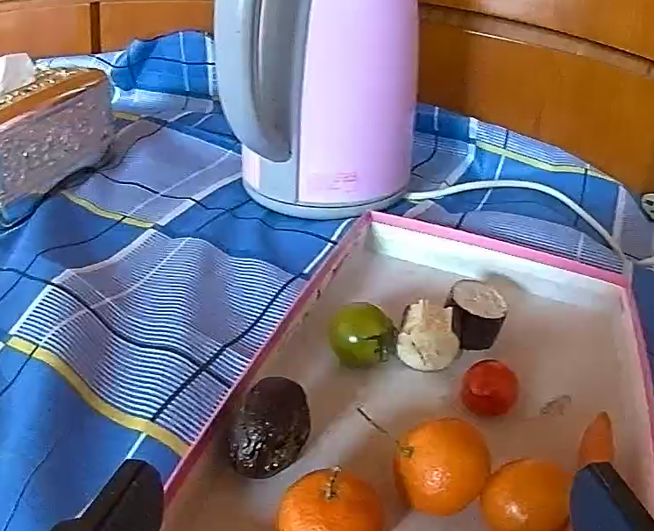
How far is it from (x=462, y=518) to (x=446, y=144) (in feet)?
1.40

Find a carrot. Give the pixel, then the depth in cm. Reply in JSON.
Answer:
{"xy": [597, 441], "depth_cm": 21.0}

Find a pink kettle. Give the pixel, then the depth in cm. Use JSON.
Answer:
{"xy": [321, 53], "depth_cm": 34.5}

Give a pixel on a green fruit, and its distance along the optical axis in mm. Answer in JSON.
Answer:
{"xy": [365, 333], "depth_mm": 258}

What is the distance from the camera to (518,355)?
290mm

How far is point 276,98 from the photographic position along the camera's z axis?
36.1 centimetres

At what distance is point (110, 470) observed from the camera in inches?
8.07

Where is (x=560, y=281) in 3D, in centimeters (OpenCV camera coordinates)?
(15.4, 0.9, 33.4)

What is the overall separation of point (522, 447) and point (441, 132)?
38.8cm

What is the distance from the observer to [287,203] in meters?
0.41

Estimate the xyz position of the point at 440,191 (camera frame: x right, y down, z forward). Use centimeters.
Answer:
(9.7, -6.4, 45.4)

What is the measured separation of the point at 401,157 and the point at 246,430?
28.4 centimetres

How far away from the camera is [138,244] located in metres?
0.38

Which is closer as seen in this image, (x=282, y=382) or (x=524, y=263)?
(x=282, y=382)

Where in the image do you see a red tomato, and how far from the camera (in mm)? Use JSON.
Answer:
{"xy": [489, 386], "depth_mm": 243}

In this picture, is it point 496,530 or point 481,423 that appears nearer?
point 496,530

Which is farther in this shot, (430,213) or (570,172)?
(570,172)

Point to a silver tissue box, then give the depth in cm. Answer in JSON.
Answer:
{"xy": [20, 144], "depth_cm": 38.7}

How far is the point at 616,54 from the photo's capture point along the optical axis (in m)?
0.46

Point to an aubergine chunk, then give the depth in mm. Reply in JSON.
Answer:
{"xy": [476, 313], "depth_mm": 278}

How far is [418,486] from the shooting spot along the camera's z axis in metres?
0.19

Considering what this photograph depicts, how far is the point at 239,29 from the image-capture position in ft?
0.97

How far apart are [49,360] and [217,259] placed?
0.14m
